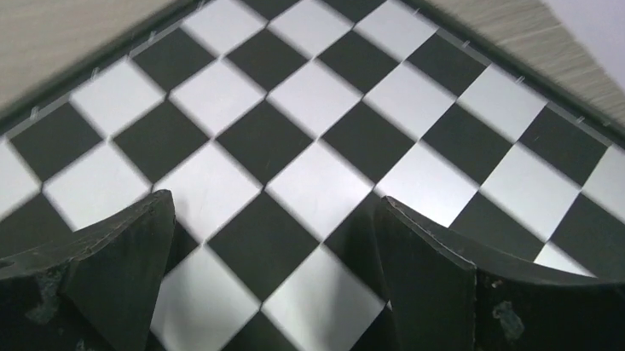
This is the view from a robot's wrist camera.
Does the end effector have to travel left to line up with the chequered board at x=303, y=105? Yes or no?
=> no
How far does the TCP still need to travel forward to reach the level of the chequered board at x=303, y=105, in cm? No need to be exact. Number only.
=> 6
